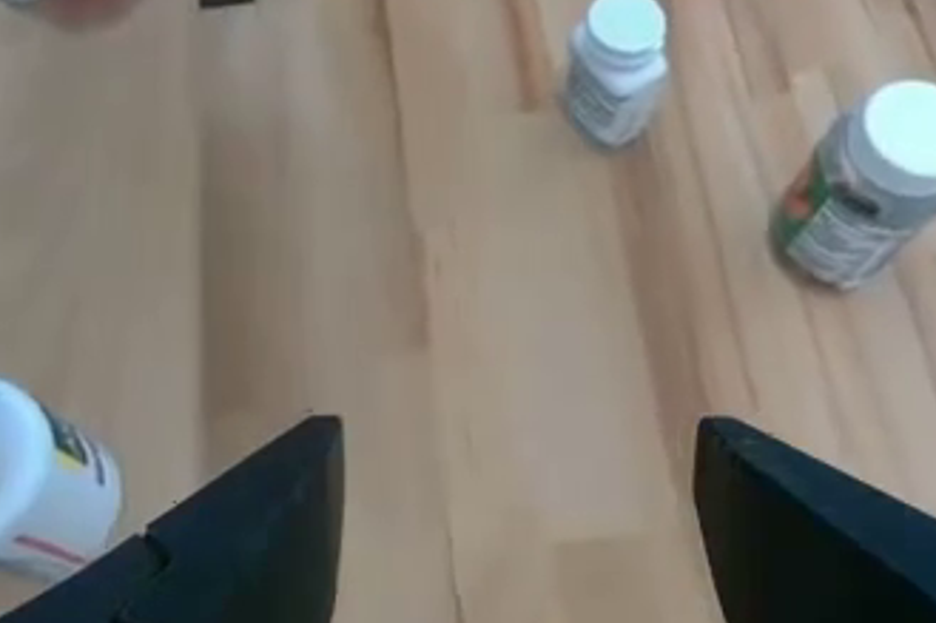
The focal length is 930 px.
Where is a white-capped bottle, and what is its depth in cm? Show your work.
Location: (610, 86)
Edges: (571, 61), (667, 74)
Apparent size = √((667 - 571)² + (74 - 61)²) = 97 px
True size ≈ 5.0 cm
Depth = focal length × true size / apparent size = 930 × 5.0 / 97 = 47.9 cm
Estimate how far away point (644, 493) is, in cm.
45.6
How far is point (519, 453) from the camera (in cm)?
46.5
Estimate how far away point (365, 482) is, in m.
0.46
